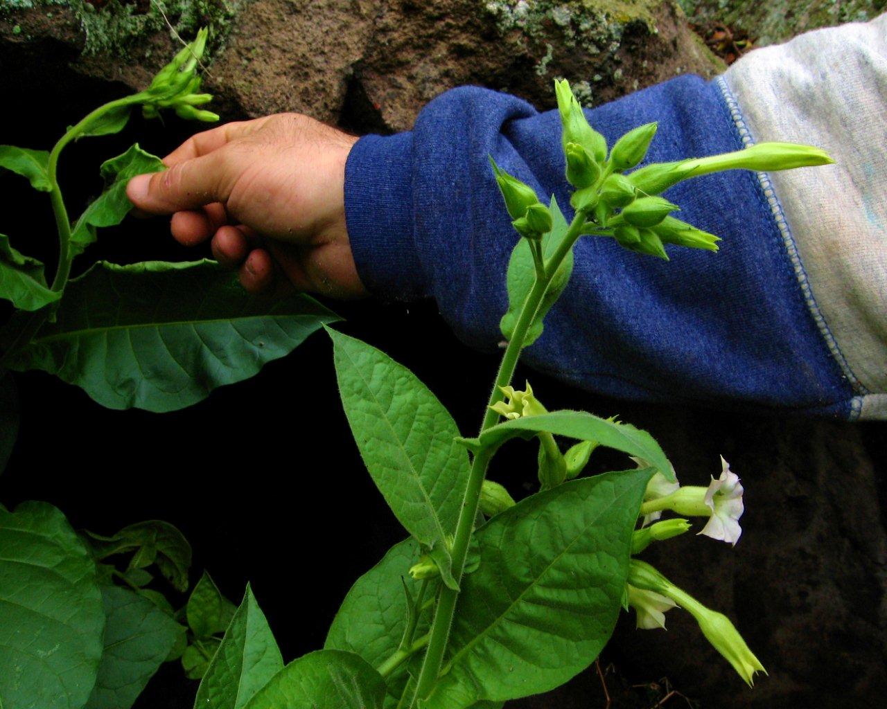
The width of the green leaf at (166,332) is 8 centimeters.
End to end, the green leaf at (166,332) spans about 18 centimeters.
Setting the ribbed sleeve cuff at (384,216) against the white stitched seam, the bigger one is the white stitched seam.
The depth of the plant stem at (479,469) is 43 centimeters.
